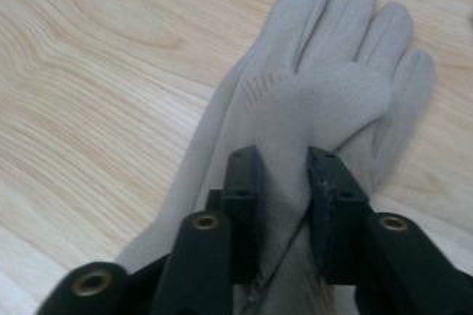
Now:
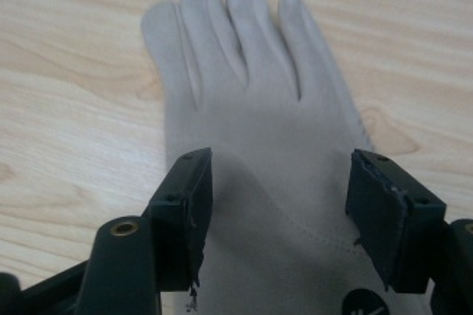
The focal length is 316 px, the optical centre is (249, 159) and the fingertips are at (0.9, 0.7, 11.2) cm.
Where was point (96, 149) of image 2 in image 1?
[442, 138]
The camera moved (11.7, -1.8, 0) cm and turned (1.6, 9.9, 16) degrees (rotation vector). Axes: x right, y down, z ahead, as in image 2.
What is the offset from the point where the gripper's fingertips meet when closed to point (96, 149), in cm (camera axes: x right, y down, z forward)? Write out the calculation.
In image 1: (442, 138)
Lens distortion: small
Without the rotation = (442, 138) rotated by (-1.6, -9.9, -16) degrees = (363, 107)
Parallax in x = 363 - 96 = 267 px
Pixels from centre = 363 - 249 = 114 px
Depth = (focal length · move right - pixels from centre · move ahead) / parallax = (316 · 11.7 - 114 · 0) / 267 = (3697.2 - 0) / 267 = 3697.2 / 267 = 13.8 cm
Right of the camera = (x - centre x) · depth / focal length = (96 - 249) · 13.8 / 316 = -6.7 cm
Down from the camera = (y - centre y) · depth / focal length = (149 - 159) · 13.8 / 316 = -0.4 cm
Offset = (right, down, depth) - fingertips = (-6.7, -0.4, 13.8) - (0.9, 0.7, 11.2) = (-7.6, -1.1, 2.6) cm
If I closed now, would that point be between the fingertips? no
